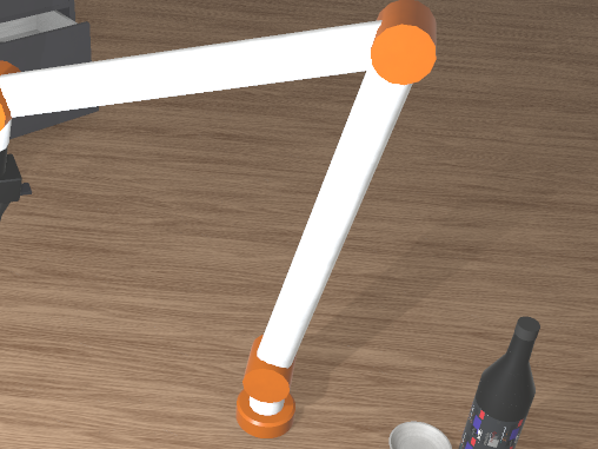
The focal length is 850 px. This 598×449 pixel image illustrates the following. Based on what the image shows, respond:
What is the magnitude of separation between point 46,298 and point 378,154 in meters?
0.782

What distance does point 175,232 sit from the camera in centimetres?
174.9

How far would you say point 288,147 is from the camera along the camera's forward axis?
6.801 ft

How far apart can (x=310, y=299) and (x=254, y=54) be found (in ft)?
1.215

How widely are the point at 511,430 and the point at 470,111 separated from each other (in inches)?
49.26

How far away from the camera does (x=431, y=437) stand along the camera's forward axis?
1.364 m

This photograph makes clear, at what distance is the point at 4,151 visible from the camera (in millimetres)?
1110

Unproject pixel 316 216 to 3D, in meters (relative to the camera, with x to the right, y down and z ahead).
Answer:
(0.022, -0.011, 1.115)

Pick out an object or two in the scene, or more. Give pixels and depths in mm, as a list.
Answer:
- bottle (498,411): 1210 mm
- bowl (420,447): 1351 mm

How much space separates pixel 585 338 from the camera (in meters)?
1.609

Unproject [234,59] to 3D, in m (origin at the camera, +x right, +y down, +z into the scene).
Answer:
(-0.075, -0.192, 0.984)

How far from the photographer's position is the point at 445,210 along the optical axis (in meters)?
1.914

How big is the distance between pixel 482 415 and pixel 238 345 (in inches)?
17.97

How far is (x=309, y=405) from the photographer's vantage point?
1.401 m

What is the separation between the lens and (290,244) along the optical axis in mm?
1755
